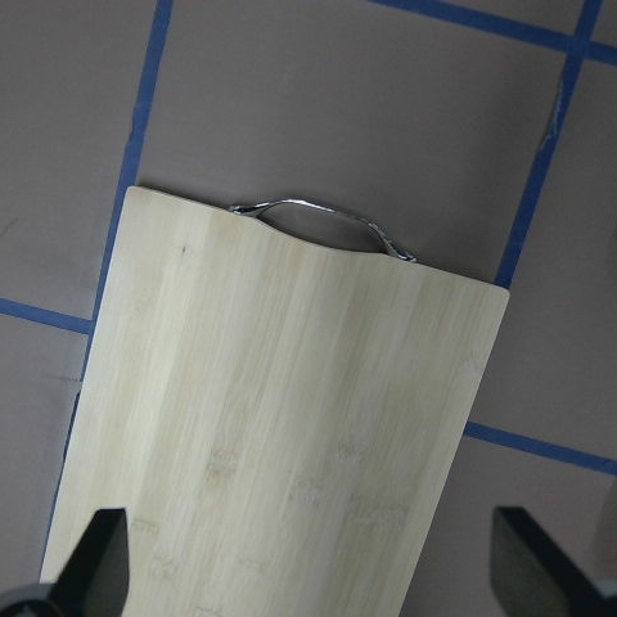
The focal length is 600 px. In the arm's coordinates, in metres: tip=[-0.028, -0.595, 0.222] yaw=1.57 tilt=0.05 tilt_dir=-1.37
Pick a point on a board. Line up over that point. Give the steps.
Board: at (282, 382)
Going straight down, the gripper lands at: (298, 359)
Offset right in the picture ≈ -0.010 m
Offset up in the picture ≈ -0.014 m
Picture right, in the arm's axes = (cos(yaw), sin(yaw)) = (cos(1.57), sin(1.57)) = (0.001, 1.000)
Picture up, in the arm's axes = (-sin(yaw), cos(yaw)) = (-1.000, 0.001)
Move = offset right × picture right + offset up × picture up = -0.010 × (0.001, 1.000) + (-0.014) × (-1.000, 0.001) = (0.014, -0.010) m
New position = tip + move = (-0.028, -0.595) + (0.014, -0.010) = (-0.014, -0.605) m
Distance to move = √(0.014² + (-0.010)²) = 0.017 m
Already lined up (within 0.02 m)? 0.017 < 0.02, so yes
